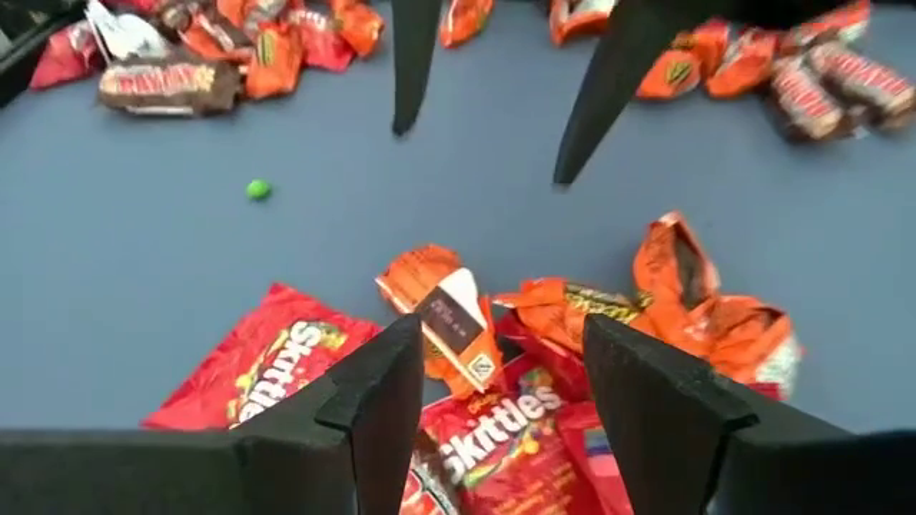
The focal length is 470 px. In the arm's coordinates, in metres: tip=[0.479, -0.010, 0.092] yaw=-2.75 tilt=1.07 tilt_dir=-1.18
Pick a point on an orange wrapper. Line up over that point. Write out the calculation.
Orange wrapper: at (427, 285)
Going straight down, the gripper lands at: (492, 460)
Gap right in the picture ~ -0.026 m
Gap up in the picture ~ 0.066 m
Picture right, in the arm's axes = (cos(yaw), sin(yaw)) = (cos(-2.75), sin(-2.75)) = (-0.924, -0.382)
Picture up, in the arm's axes = (-sin(yaw), cos(yaw)) = (0.382, -0.924)
Move = gap right * picture right + gap up * picture up = -0.026 * (-0.924, -0.382) + 0.066 * (0.382, -0.924) = (0.049, -0.051) m
Goal = tip + move = (0.479, -0.010) + (0.049, -0.051) = (0.528, -0.061) m
Distance to move = sqrt(0.049**2 + (-0.051)**2) = 0.071 m
Lined up before the move (within 0.02 m)? 0.071 >= 0.02, so no
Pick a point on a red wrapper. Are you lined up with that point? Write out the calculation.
Red wrapper: at (72, 59)
Going straight down, the gripper lands at: (492, 460)
Gap right in the picture ~ -0.308 m
Gap up in the picture ~ 0.292 m
Picture right, in the arm's axes = (cos(yaw), sin(yaw)) = (cos(-2.75), sin(-2.75)) = (-0.924, -0.382)
Picture up, in the arm's axes = (-sin(yaw), cos(yaw)) = (0.382, -0.924)
Move = gap right * picture right + gap up * picture up = -0.308 * (-0.924, -0.382) + 0.292 * (0.382, -0.924) = (0.396, -0.152) m
Goal = tip + move = (0.479, -0.010) + (0.396, -0.152) = (0.875, -0.162) m
Distance to move = sqrt(0.396**2 + (-0.152)**2) = 0.424 m
Lined up (within 0.02 m)? 0.424 >= 0.02, so no
